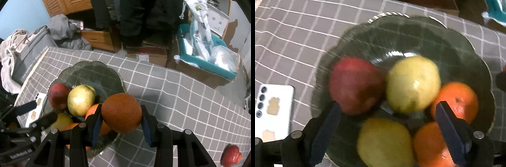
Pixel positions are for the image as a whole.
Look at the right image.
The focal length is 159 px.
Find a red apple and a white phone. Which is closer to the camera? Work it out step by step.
Red apple: at (354, 85), depth ≈ 16.8 cm
White phone: at (274, 114), depth ≈ 19.1 cm
Depths: 16.8 < 19.1
Closer: red apple
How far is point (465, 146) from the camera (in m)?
0.064
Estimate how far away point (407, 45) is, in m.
0.261
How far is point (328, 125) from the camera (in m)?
0.084
